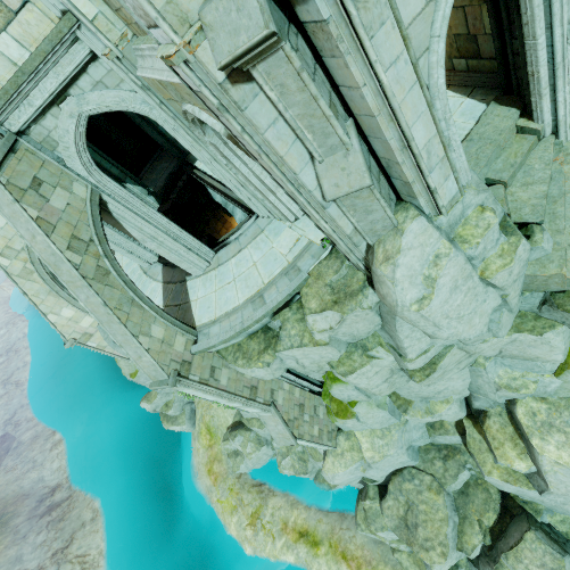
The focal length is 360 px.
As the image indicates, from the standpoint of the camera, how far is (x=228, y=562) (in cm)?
2526

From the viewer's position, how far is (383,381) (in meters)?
11.1

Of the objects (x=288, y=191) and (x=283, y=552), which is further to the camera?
(x=283, y=552)

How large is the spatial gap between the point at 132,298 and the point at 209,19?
25.5 ft

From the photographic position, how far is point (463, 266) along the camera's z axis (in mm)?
6608

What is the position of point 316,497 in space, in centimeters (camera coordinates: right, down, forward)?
(198, 1294, 2294)

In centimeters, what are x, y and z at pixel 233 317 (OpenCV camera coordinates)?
(-153, 96, 1108)

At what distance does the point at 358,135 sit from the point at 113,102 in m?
6.22

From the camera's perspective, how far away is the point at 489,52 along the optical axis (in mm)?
8702

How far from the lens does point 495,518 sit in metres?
14.1

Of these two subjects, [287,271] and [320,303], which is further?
[287,271]

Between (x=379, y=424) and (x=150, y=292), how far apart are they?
10.8 m

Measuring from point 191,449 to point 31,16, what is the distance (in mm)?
29354

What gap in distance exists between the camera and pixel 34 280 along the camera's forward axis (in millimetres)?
13416

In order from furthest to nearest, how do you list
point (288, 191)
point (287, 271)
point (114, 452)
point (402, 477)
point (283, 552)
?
point (114, 452), point (283, 552), point (402, 477), point (287, 271), point (288, 191)

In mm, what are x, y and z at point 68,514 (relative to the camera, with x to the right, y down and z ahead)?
(-18893, 20007, 33305)

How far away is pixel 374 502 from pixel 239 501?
1158cm

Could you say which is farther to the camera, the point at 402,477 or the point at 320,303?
the point at 402,477

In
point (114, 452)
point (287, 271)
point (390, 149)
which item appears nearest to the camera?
point (390, 149)

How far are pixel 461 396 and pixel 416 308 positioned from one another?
849cm

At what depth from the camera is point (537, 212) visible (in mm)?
7637

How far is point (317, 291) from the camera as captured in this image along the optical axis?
32.1 ft

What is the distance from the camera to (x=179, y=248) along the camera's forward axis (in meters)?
12.0
